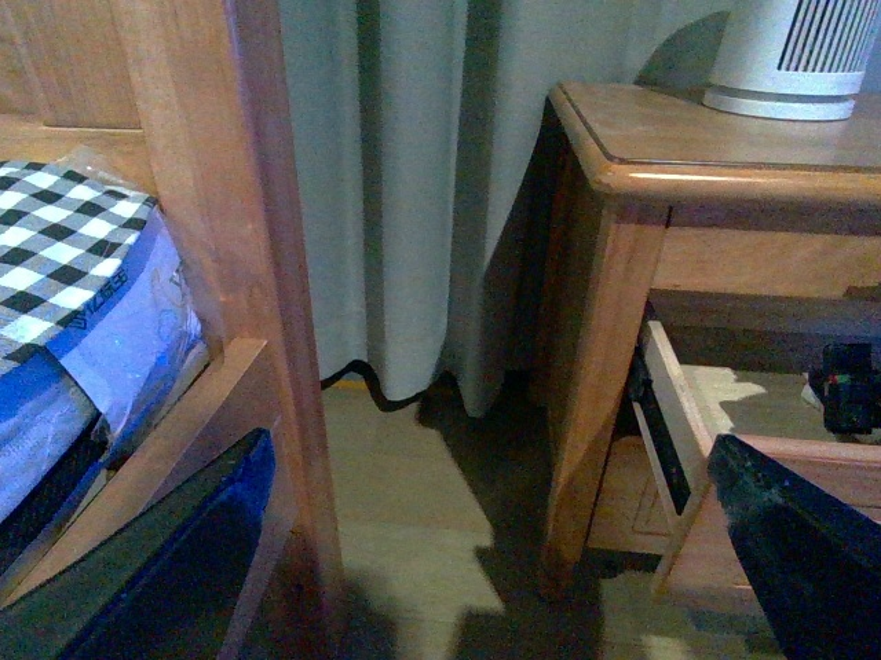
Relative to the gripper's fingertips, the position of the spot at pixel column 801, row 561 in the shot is lower.
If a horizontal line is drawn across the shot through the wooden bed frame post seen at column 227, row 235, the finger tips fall below it.
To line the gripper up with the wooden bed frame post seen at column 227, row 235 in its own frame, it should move 127 millimetres to the left and 34 millimetres down.
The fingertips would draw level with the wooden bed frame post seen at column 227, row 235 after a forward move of 216 millimetres.
